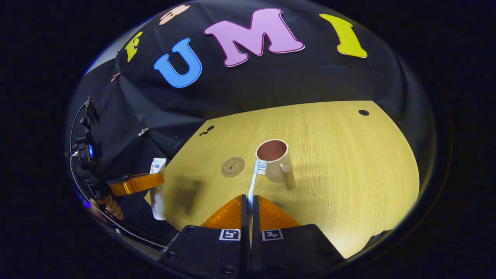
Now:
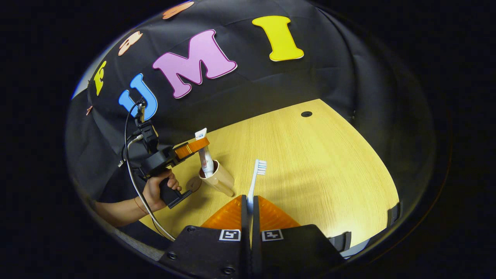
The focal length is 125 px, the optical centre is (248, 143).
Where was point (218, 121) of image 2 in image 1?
[268, 100]
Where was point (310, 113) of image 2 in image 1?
[367, 112]
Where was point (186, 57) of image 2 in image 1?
[248, 27]
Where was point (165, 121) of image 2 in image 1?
[206, 91]
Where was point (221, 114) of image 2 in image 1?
[275, 94]
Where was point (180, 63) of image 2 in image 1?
[240, 32]
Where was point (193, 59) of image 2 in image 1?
[256, 30]
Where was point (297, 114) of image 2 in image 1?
[353, 111]
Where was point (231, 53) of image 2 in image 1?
[299, 34]
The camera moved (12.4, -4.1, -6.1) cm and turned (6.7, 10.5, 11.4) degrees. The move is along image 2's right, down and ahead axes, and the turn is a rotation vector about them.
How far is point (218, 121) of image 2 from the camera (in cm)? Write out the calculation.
In image 1: (268, 100)
Lens distortion: too large to triangulate
Depth by eye ~ 71.2 cm
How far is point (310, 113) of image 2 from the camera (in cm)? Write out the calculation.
In image 1: (367, 112)
Lens distortion: too large to triangulate
Depth by eye ~ 51.0 cm
